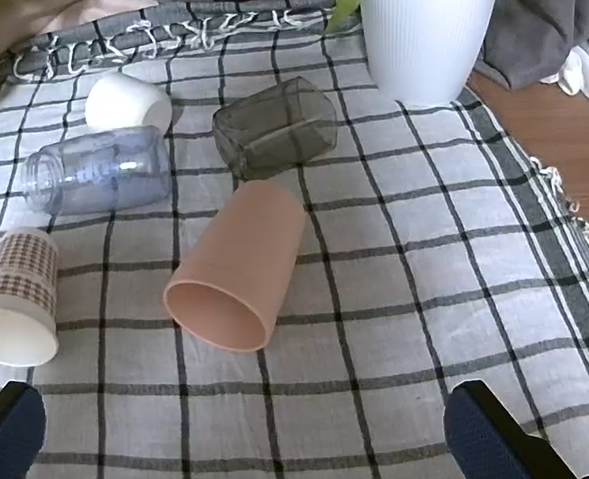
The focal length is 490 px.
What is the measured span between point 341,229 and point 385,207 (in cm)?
4.5

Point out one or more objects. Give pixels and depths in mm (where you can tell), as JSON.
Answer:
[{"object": "small white cup", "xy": [128, 102], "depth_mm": 417}, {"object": "clear blue jar", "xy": [99, 169]}, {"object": "smoky glass tumbler", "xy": [277, 127]}, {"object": "pink cup", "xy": [241, 268], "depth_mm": 292}, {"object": "white potted plant", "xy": [427, 35], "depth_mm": 411}, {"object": "checked cloth", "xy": [237, 454], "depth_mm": 284}]

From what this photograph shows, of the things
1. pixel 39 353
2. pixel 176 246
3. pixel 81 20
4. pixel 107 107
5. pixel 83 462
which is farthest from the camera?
pixel 81 20

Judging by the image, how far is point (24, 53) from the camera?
1.768 ft

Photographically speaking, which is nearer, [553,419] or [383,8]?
[553,419]

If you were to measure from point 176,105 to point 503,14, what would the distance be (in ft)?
1.284

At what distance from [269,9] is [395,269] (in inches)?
14.93

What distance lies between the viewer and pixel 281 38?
1.852 feet

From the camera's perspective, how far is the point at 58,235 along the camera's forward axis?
0.395 metres

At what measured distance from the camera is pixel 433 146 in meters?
0.448

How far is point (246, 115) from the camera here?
0.400m

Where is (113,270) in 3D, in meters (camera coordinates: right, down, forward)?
(-0.145, 0.025, 0.372)

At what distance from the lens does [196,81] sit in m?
0.522

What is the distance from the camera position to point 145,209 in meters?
0.408

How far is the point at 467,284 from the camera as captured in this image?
355 millimetres

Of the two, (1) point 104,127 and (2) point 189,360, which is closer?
(2) point 189,360

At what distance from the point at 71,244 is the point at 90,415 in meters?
0.157

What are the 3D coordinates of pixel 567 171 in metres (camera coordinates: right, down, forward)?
(0.278, -0.069, 0.437)
